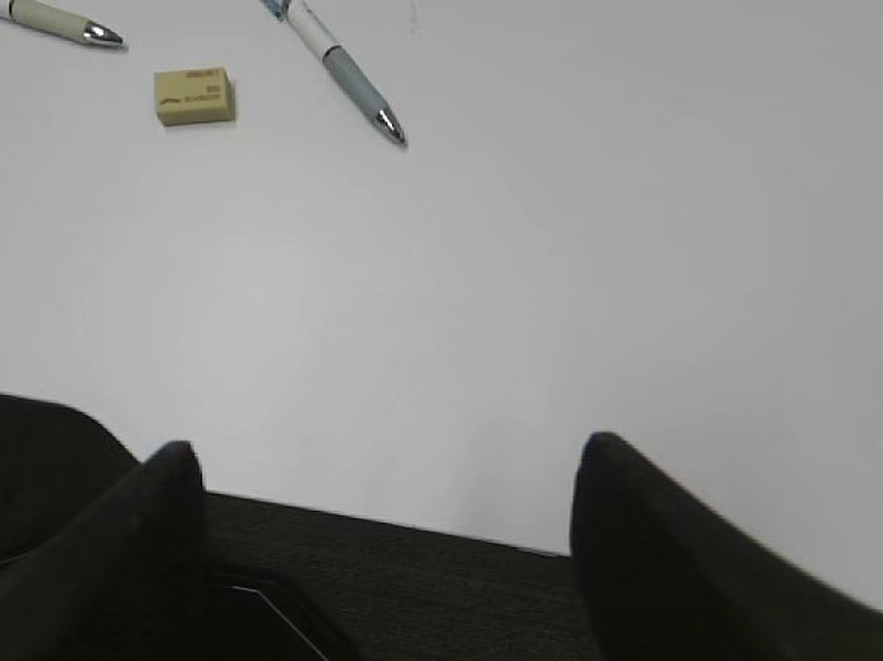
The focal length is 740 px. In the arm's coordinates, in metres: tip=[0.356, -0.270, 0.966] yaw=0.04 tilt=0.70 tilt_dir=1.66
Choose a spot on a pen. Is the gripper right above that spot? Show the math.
Pen: pixel (357, 82)
Spot straight below the gripper: (403, 526)
Offset right in the image ≈ -0.018 m
Offset up in the image ≈ 0.193 m
Image right, in the arm's axes = (cos(yaw), sin(yaw)) = (cos(0.04), sin(0.04)) = (0.999, 0.040)
Image up, in the arm's axes = (-sin(yaw), cos(yaw)) = (-0.040, 0.999)
Move = offset right × image right + offset up × image up = -0.018 × (0.999, 0.040) + 0.193 × (-0.040, 0.999) = (-0.026, 0.192) m
New position = tip + move = (0.356, -0.270) + (-0.026, 0.192) = (0.330, -0.078) m
Length of the move = √((-0.026)² + 0.192²) = 0.194 m
Lined up (within 0.02 m)? 0.194 ≥ 0.02, so no
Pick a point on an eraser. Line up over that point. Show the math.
Eraser: pixel (199, 94)
Spot straight below the gripper: (403, 526)
Offset right in the image ≈ -0.089 m
Offset up in the image ≈ 0.187 m
Image right, in the arm's axes = (cos(yaw), sin(yaw)) = (cos(0.04), sin(0.04)) = (0.999, 0.040)
Image up, in the arm's axes = (-sin(yaw), cos(yaw)) = (-0.040, 0.999)
Move = offset right × image right + offset up × image up = -0.089 × (0.999, 0.040) + 0.187 × (-0.040, 0.999) = (-0.096, 0.183) m
New position = tip + move = (0.356, -0.270) + (-0.096, 0.183) = (0.260, -0.087) m
Length of the move = √((-0.096)² + 0.183²) = 0.207 m
Lined up already (within 0.02 m)? 0.207 ≥ 0.02, so no
